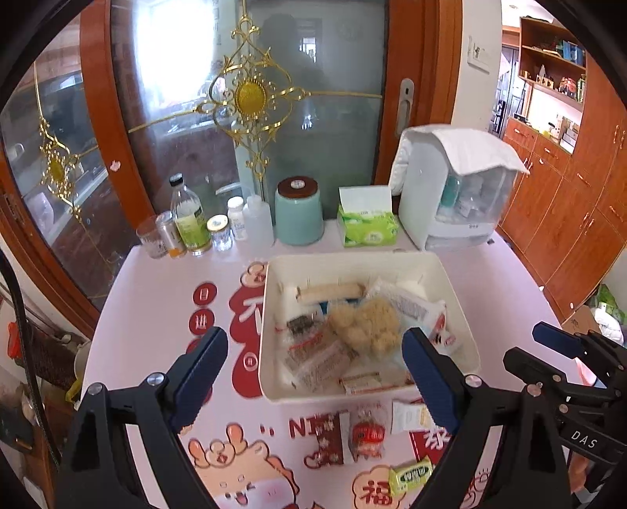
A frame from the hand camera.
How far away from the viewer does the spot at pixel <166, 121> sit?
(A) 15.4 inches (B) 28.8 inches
(A)
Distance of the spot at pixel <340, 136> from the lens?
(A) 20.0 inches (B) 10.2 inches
(A)
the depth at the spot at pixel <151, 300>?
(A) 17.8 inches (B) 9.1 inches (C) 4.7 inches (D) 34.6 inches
(A)
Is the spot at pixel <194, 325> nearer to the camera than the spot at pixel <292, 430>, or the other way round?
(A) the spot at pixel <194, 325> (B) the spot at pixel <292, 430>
(B)
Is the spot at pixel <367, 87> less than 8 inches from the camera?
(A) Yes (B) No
(B)
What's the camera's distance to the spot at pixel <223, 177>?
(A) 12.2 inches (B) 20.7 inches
(B)
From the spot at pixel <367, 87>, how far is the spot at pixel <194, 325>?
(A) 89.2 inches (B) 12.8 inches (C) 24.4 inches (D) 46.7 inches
(C)
